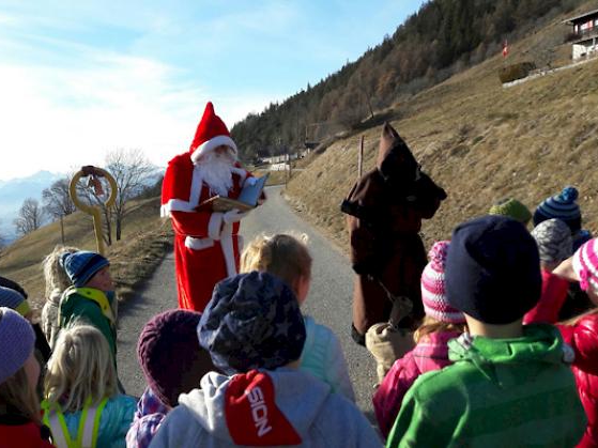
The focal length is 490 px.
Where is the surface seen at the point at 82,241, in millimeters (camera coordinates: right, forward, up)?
(-27715, 63024, -2195)

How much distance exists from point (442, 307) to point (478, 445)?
2.08 feet

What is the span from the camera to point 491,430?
1444 mm

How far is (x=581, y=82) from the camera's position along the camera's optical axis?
17.0 metres

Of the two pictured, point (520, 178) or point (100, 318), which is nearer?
point (100, 318)

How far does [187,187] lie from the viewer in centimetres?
410

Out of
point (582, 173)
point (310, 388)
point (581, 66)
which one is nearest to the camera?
point (310, 388)

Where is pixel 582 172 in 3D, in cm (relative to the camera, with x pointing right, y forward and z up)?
(555, 954, 100)

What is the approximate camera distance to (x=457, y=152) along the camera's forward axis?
15868mm

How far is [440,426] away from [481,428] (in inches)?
4.7

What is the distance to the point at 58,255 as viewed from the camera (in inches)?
147

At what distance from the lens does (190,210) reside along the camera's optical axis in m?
4.00

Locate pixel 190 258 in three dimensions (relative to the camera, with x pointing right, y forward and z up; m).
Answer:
(-0.90, 4.09, -0.29)

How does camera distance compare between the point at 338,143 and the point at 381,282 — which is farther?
the point at 338,143

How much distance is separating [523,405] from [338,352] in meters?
0.82

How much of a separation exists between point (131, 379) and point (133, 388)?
0.25m

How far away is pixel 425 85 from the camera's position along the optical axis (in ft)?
240

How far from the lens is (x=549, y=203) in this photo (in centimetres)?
400

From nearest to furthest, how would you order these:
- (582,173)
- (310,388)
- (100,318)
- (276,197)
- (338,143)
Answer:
1. (310,388)
2. (100,318)
3. (582,173)
4. (276,197)
5. (338,143)

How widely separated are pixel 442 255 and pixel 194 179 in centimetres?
257

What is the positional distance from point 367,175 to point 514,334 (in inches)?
77.6

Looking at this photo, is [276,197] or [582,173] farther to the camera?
[276,197]

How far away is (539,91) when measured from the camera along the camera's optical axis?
1898 cm
